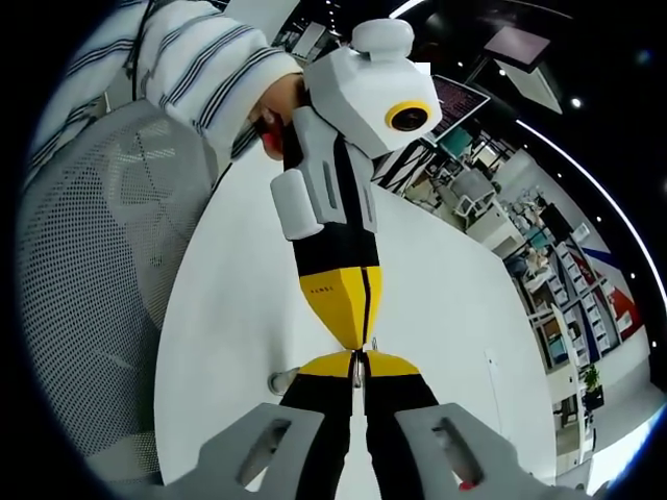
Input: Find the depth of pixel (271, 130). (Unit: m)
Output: 0.125
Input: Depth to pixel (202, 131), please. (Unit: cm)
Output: 10.8
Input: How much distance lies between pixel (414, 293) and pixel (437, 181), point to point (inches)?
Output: 99.0
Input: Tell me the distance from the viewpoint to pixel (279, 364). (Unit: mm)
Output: 199
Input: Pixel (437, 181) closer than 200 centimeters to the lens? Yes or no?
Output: no
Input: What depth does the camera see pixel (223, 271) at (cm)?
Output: 22.6
